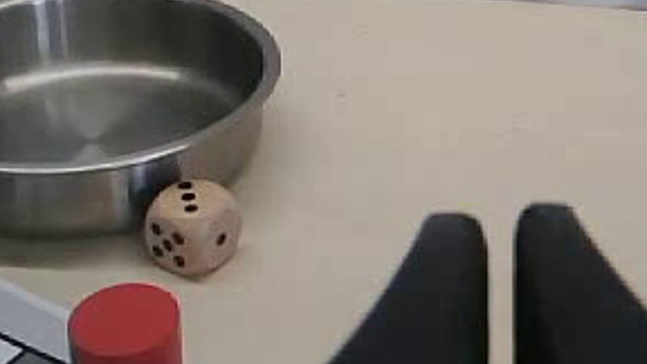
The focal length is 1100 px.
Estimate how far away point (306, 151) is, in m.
0.542
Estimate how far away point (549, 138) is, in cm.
56.8
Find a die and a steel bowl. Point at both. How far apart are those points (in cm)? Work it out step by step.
Die: at (192, 223), depth ≈ 44.0 cm
Steel bowl: at (41, 111), depth ≈ 55.6 cm
Offset in the image plane ≈ 10.9 cm
Depth offset = 55.6 - 44.0 = 11.6 cm
Straight-line distance = √(offset in the image plane² + depth offset²) = √(10.9² + 11.6²) = 15.9 cm
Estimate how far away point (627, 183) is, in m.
0.537
